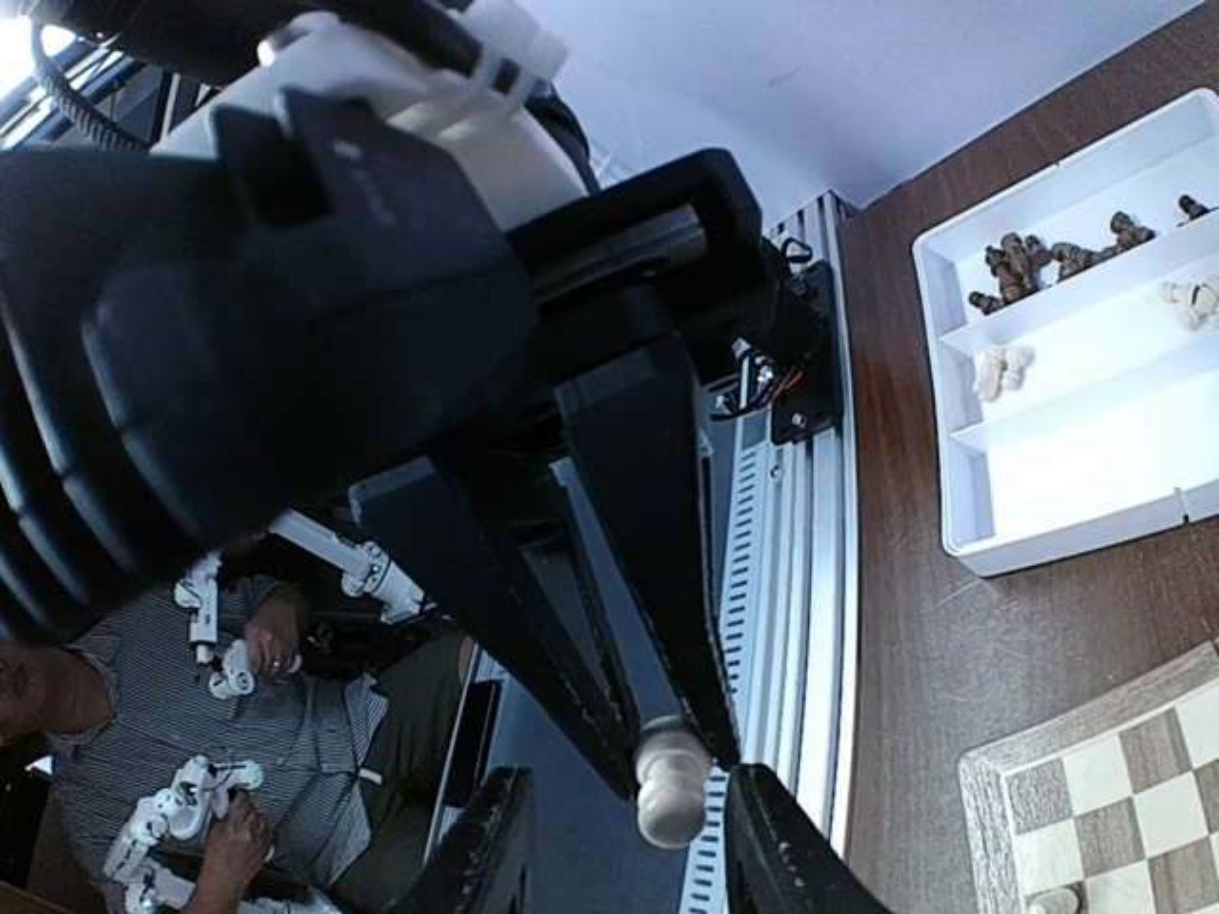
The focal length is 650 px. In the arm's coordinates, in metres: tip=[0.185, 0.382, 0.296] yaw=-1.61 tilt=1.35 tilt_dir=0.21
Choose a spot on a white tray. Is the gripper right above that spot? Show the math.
White tray: pixel (1098, 456)
Where the gripper would land: (653, 804)
Offset right in the picture ≈ 0.103 m
Offset up in the picture ≈ 0.187 m
Picture right, in the arm's axes = (cos(yaw), sin(yaw)) = (cos(-1.61), sin(-1.61)) = (-0.039, -0.999)
Picture up, in the arm's axes = (-sin(yaw), cos(yaw)) = (0.999, -0.039)
Move = offset right × picture right + offset up × picture up = 0.103 × (-0.039, -0.999) + 0.187 × (0.999, -0.039) = (0.183, -0.110) m
New position = tip + move = (0.185, 0.382) + (0.183, -0.110) = (0.368, 0.272) m
Distance to move = √(0.183² + (-0.110)²) = 0.214 m
Lined up (within 0.02 m)? 0.214 ≥ 0.02, so no
